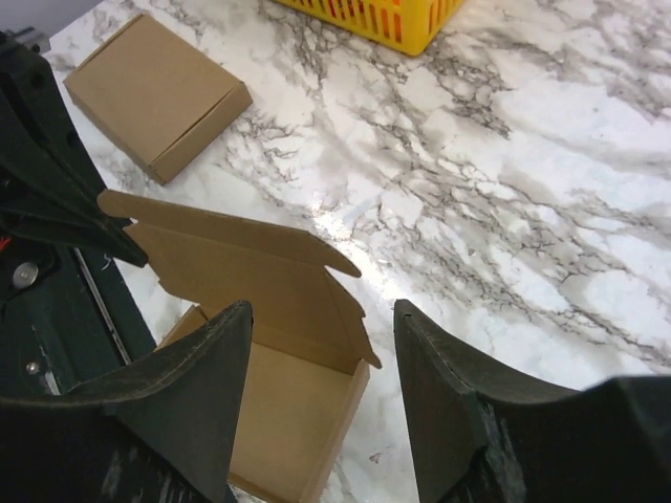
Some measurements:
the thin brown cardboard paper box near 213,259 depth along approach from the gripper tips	0.061 meters
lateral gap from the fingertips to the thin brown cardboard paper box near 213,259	0.061 meters to the left
